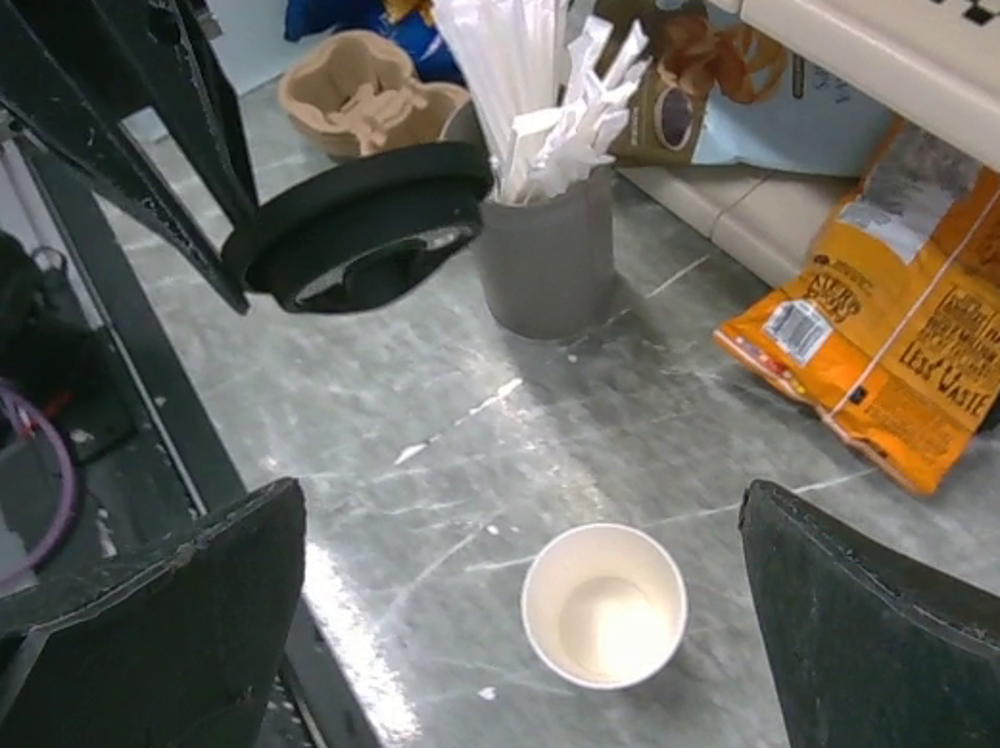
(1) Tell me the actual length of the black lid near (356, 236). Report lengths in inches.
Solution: ~3.4 inches
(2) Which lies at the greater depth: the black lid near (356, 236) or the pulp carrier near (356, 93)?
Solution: the pulp carrier
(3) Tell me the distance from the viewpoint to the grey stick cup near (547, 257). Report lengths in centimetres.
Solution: ~49.5 centimetres
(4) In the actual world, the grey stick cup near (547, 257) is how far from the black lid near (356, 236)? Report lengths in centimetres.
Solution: ~28.4 centimetres
